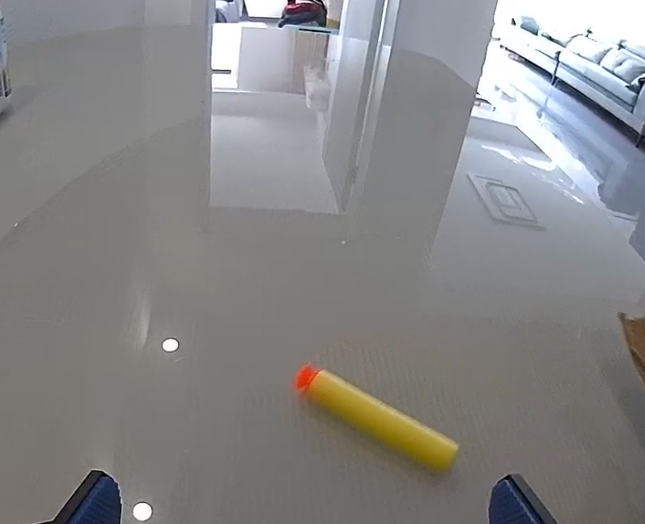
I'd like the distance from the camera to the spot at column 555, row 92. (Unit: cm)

About 451.8 centimetres from the camera.

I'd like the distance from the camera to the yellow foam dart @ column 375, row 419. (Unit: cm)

About 18.2 centimetres from the camera.

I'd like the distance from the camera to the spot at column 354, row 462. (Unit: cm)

About 17.6 centimetres from the camera.

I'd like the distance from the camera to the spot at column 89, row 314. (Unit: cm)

About 22.1 centimetres from the camera.

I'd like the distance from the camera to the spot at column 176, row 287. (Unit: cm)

About 24.5 centimetres from the camera.

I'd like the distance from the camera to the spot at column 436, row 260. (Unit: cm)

About 29.5 centimetres from the camera.

